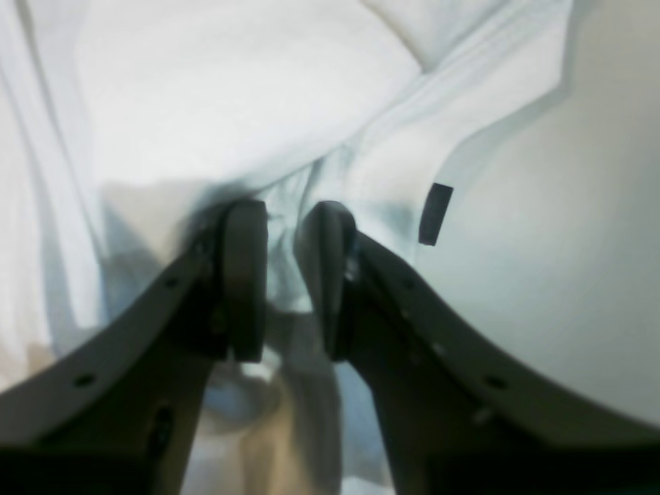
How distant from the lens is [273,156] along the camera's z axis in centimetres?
11.2

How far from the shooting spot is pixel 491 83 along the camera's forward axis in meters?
0.13

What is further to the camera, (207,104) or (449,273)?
(449,273)

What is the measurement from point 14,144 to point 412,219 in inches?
4.76

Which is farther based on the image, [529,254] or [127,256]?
[529,254]

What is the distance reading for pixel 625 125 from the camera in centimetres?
15.6

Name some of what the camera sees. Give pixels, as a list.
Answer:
- little black neck tag [436, 213]

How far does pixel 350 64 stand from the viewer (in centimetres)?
11.2

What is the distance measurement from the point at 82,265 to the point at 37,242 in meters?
0.01

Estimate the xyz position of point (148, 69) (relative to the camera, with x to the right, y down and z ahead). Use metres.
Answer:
(-0.052, -0.051, 0.106)

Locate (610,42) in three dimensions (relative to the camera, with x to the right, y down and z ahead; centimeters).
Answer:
(10.7, -7.8, 14.8)

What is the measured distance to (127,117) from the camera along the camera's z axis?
107mm

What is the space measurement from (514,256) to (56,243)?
0.540ft

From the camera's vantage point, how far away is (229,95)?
0.11 meters

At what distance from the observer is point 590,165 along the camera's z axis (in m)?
0.16

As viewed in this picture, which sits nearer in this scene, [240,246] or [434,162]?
[240,246]

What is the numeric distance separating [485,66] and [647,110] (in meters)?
0.09

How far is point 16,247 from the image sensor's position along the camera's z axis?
0.10 meters
